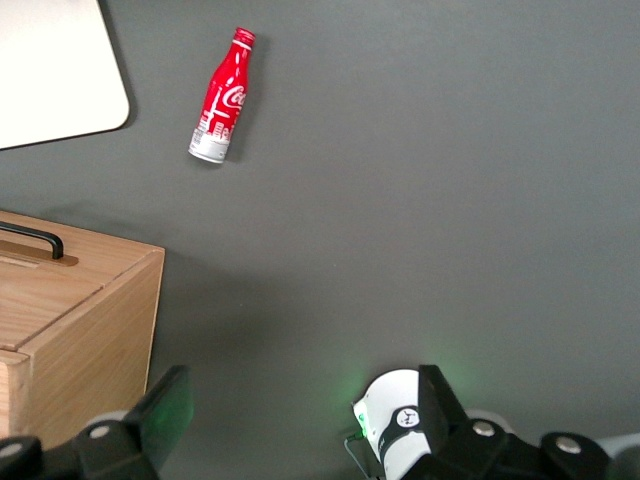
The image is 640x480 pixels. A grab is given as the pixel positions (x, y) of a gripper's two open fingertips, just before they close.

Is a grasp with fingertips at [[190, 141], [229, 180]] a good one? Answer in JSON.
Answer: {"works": false, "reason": "slips"}

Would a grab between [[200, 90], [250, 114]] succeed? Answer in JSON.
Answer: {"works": true}

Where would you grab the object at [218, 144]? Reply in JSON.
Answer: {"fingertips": [[203, 88], [250, 106]]}

